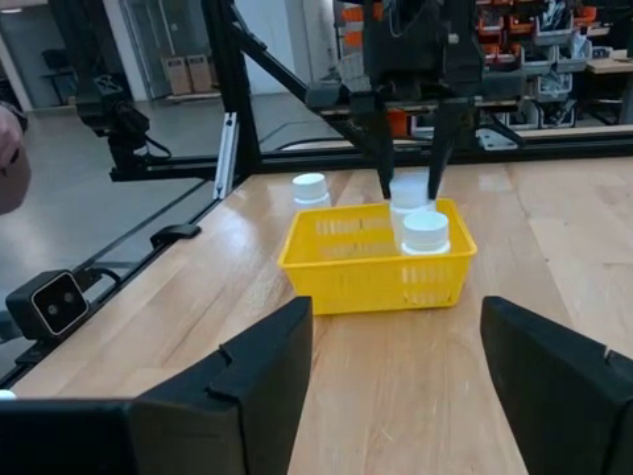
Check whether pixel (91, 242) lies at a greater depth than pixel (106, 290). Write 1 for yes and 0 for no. 1
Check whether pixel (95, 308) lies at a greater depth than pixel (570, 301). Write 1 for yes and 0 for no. 1
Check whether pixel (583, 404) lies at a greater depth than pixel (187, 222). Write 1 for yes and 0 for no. 0
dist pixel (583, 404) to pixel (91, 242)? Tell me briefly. roughly 295.7 cm
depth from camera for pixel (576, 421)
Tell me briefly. Looks like 6.3 cm.
